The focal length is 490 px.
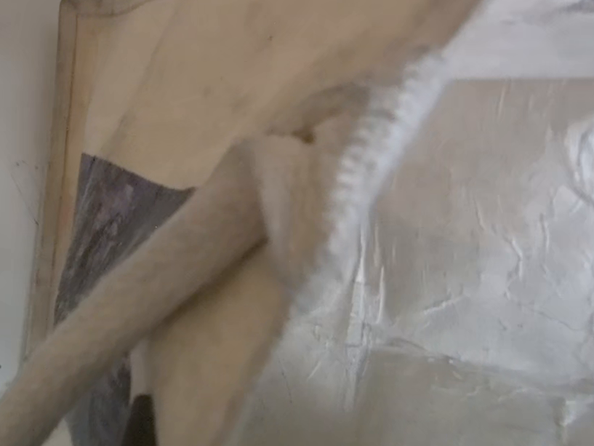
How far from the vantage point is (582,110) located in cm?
24.2

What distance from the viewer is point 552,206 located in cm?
27.4

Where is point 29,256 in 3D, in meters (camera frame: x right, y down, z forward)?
(-0.173, 0.022, 0.292)

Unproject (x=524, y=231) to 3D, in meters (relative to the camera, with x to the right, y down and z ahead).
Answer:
(0.109, 0.001, 0.285)

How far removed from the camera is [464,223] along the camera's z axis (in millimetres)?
289

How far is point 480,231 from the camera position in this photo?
289mm

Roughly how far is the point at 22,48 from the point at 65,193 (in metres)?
0.10

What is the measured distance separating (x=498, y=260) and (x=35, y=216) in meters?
0.27

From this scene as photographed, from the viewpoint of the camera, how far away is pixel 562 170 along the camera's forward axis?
0.862 ft

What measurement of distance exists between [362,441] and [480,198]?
5.57 inches

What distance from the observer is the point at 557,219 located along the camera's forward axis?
27.7 cm

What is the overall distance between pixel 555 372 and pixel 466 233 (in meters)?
0.08

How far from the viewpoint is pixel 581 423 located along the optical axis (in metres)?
0.31

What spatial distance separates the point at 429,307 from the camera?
310 mm

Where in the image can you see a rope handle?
[80, 354]
